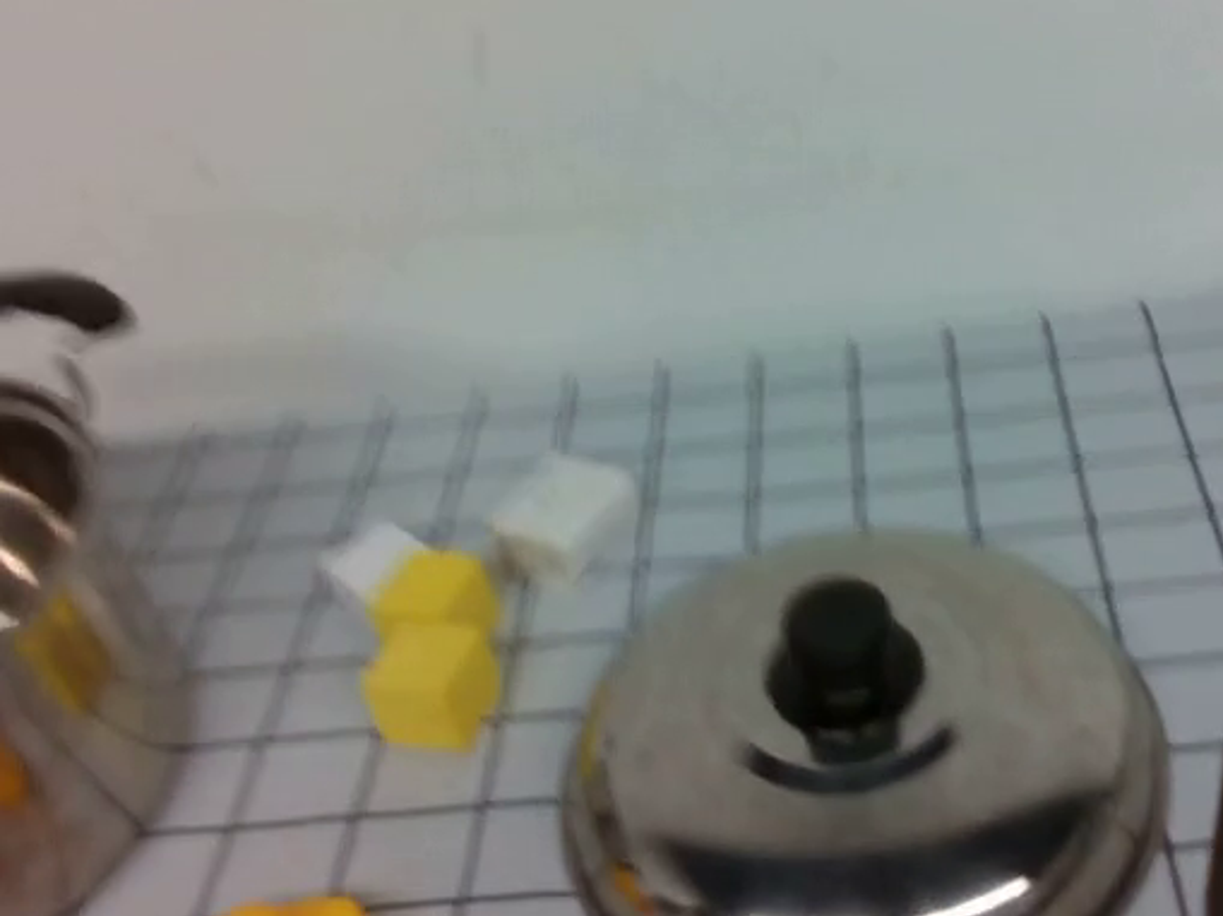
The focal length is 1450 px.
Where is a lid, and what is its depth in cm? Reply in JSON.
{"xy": [873, 751], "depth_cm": 48.0}
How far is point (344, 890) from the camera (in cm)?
52.6
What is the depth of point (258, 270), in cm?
73.6
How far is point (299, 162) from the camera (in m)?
0.698
